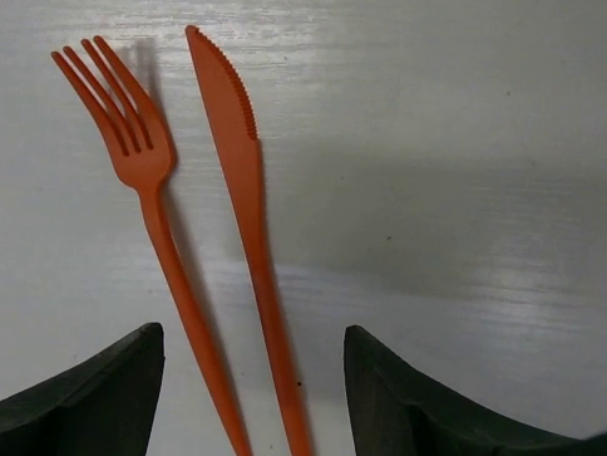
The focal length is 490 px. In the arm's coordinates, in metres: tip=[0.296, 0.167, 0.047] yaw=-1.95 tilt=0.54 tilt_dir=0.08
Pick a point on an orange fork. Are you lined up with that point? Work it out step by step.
Orange fork: pixel (153, 215)
Where the gripper would land: (274, 300)
Gap right in the image: about -0.041 m
Gap up in the image: about 0.029 m
Image right, in the arm's axes = (cos(yaw), sin(yaw)) = (cos(-1.95), sin(-1.95)) = (-0.370, -0.929)
Image up, in the arm's axes = (-sin(yaw), cos(yaw)) = (0.929, -0.370)
Move = gap right * image right + gap up * image up = -0.041 * (-0.370, -0.929) + 0.029 * (0.929, -0.370) = (0.042, 0.027) m
New position = tip + move = (0.296, 0.167) + (0.042, 0.027) = (0.338, 0.194) m
Length of the move = sqrt(0.042^2 + 0.027^2) = 0.050 m
Lined up (within 0.02 m)? 0.050 >= 0.02, so no
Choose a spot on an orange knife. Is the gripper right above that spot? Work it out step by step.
Orange knife: pixel (253, 226)
Where the gripper would land: (274, 300)
Gap right in the image: about -0.006 m
Gap up in the image: about 0.027 m
Image right, in the arm's axes = (cos(yaw), sin(yaw)) = (cos(-1.95), sin(-1.95)) = (-0.370, -0.929)
Image up, in the arm's axes = (-sin(yaw), cos(yaw)) = (0.929, -0.370)
Move = gap right * image right + gap up * image up = -0.006 * (-0.370, -0.929) + 0.027 * (0.929, -0.370) = (0.027, -0.004) m
New position = tip + move = (0.296, 0.167) + (0.027, -0.004) = (0.323, 0.163) m
Length of the move = sqrt(0.027^2 + (-0.004)^2) = 0.027 m
Lined up (within 0.02 m)? 0.027 >= 0.02, so no
